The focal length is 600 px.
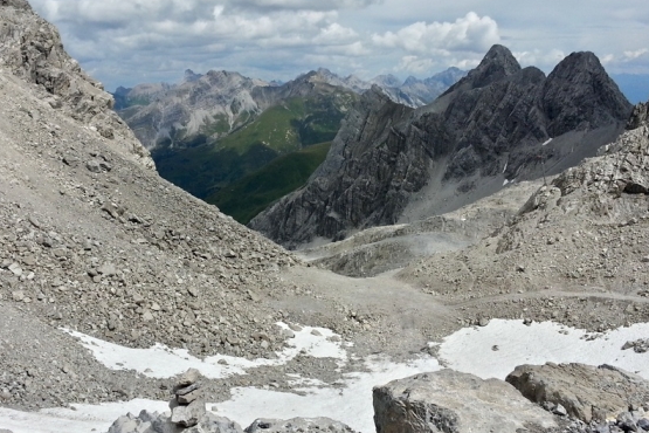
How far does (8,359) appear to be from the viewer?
2141 cm

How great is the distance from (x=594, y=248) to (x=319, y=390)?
2456 cm

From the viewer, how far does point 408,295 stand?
144ft

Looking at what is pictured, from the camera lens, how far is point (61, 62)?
5749cm

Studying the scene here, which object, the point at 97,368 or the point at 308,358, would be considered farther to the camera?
the point at 308,358

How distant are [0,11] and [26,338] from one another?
4278cm

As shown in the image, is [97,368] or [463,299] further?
[463,299]

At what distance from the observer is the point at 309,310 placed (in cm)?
3847

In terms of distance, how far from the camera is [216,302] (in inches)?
1342

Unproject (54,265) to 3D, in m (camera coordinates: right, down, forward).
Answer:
(-13.44, 2.43, 29.34)

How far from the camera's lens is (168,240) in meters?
38.6

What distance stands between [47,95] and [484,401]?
4757 cm

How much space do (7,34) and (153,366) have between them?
4024 centimetres

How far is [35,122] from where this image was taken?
4404 cm

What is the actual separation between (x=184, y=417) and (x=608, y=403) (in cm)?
1039

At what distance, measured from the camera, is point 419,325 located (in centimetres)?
3922

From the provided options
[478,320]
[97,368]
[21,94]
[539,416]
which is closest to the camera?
[539,416]

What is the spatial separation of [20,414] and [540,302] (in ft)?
101

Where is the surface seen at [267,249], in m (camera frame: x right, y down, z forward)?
(-4.18, 2.45, 43.30)

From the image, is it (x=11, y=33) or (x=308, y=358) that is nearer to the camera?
(x=308, y=358)

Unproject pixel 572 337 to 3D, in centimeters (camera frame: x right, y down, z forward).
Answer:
(1416, 694, 3436)

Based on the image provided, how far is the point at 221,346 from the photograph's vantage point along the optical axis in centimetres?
3107

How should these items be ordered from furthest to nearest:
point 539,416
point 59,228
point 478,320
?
point 478,320
point 59,228
point 539,416
